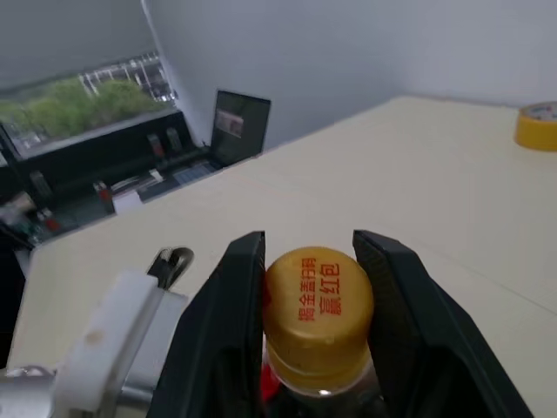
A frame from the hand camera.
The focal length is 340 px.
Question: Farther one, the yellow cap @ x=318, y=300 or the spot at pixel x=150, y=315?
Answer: spot at pixel x=150, y=315

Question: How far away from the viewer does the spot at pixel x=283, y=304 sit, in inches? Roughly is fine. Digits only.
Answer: 3

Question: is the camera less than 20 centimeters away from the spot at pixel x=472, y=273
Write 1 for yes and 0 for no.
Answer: 0

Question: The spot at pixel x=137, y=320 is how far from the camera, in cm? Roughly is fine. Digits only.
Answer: 11

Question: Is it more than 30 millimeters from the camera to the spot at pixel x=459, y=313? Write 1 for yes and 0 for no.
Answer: 1

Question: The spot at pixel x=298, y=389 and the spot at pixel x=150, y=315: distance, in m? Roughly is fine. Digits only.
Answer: 0.06

